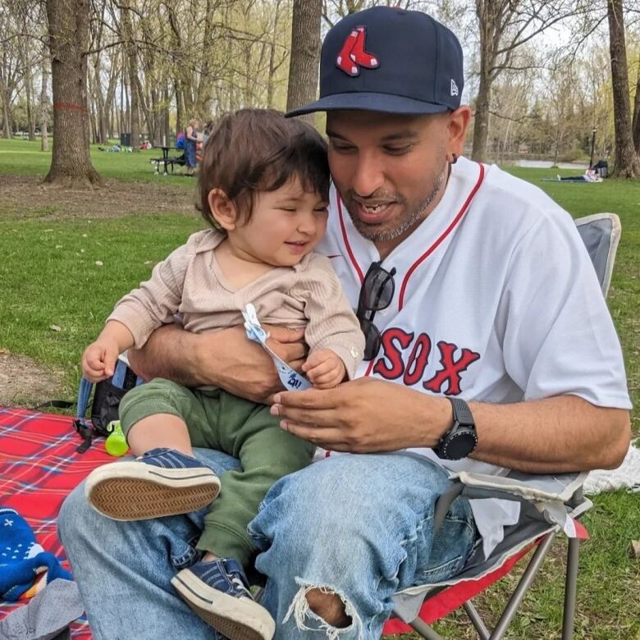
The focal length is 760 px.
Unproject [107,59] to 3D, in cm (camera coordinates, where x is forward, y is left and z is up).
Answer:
(4547, 1276, 1567)

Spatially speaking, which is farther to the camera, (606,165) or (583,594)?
(606,165)

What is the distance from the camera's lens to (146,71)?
13.0m

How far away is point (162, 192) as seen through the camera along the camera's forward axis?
15.8 m

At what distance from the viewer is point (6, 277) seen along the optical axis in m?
6.99

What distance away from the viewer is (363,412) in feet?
5.13

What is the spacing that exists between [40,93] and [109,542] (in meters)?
59.2

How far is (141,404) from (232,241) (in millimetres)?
531

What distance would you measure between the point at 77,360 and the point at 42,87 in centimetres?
5324

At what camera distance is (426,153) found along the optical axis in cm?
195

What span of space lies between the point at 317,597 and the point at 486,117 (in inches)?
889

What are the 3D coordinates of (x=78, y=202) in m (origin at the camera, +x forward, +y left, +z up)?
(12.59, 4.02, 1.96)

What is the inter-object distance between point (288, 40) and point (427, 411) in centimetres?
3579

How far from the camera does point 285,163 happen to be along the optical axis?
6.69 ft

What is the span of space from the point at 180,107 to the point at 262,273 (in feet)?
98.0

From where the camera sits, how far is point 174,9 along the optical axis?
41.6ft

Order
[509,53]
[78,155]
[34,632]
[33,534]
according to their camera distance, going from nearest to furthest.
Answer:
[34,632] → [33,534] → [78,155] → [509,53]

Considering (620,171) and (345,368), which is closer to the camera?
(345,368)

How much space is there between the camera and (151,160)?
26.1 meters

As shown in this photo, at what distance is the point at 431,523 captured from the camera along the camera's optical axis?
156 centimetres

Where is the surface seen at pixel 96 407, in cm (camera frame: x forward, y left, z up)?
(356, 105, -41)

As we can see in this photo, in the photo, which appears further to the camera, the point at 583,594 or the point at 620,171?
the point at 620,171

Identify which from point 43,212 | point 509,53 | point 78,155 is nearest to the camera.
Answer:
point 43,212
